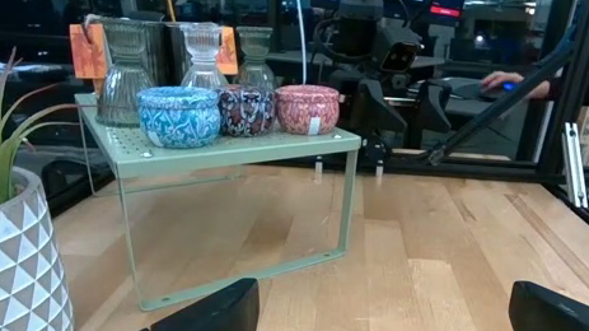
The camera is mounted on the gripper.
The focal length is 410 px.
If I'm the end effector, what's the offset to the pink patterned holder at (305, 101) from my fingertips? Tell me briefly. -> Head 47 mm left, 34 mm up and 298 mm forward.
